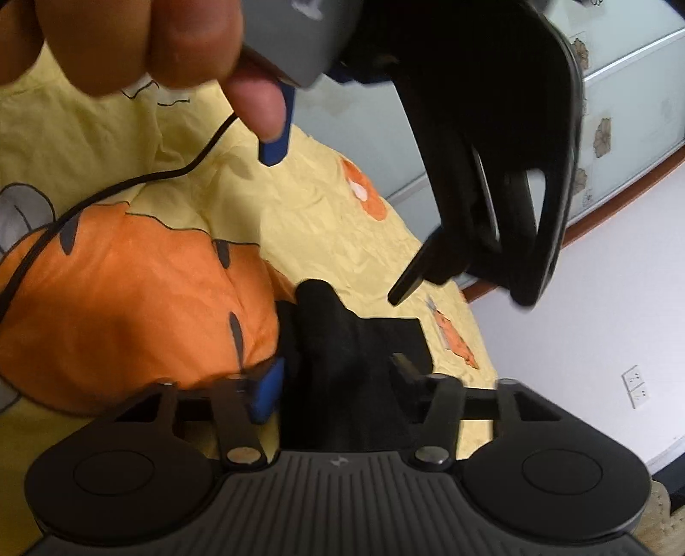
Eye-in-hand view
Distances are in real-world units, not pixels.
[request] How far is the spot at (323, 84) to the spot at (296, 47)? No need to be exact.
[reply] 0.59 m
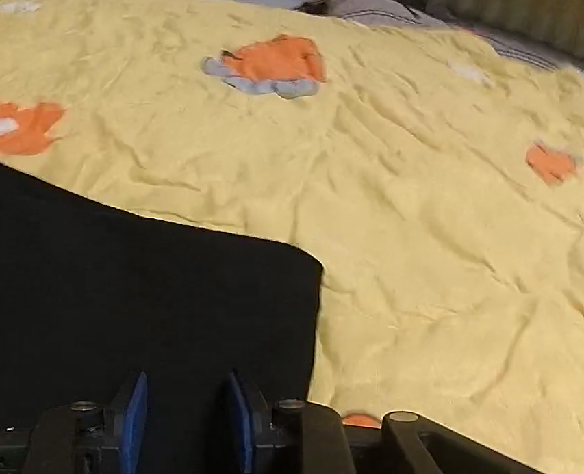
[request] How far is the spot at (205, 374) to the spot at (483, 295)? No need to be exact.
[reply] 0.15 m
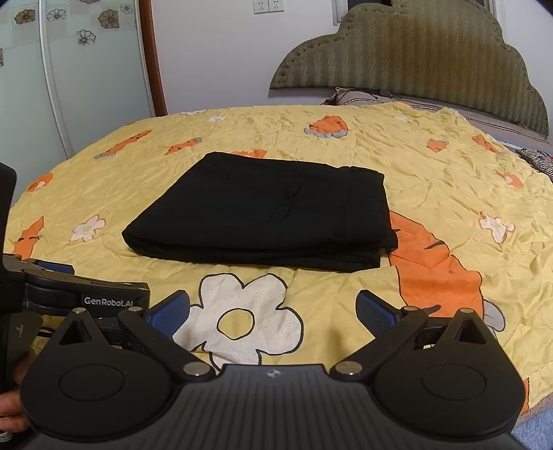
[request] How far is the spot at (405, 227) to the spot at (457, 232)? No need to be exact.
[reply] 0.07 m
